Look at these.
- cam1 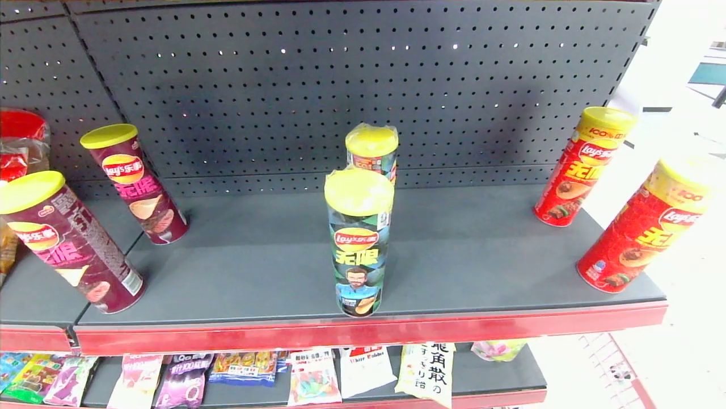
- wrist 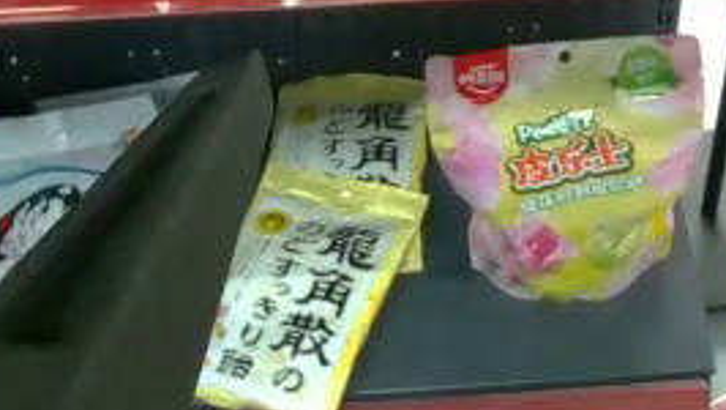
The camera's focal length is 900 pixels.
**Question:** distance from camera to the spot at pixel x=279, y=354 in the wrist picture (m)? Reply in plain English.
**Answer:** 0.624 m, roughly.

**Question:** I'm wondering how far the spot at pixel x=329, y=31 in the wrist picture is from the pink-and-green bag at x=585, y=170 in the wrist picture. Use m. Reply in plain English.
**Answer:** ~0.282 m

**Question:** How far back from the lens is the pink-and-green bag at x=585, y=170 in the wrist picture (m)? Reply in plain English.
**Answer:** The depth is 0.544 m.

